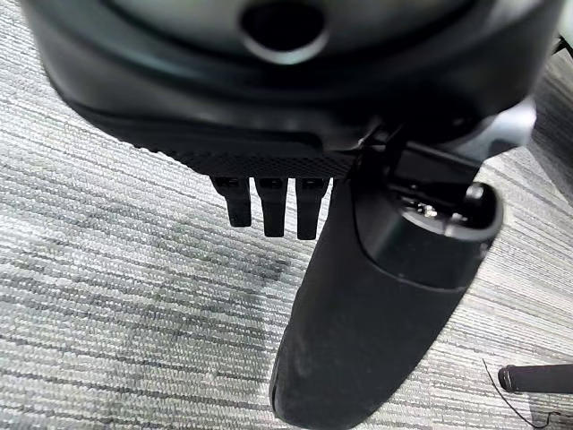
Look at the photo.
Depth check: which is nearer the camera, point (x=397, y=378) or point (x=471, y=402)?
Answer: point (x=397, y=378)
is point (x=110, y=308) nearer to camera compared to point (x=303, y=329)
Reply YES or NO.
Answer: NO
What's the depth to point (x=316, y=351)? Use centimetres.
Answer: 7.5 cm
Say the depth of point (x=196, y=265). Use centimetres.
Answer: 22.0 cm
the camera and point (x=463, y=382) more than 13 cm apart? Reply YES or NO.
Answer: YES
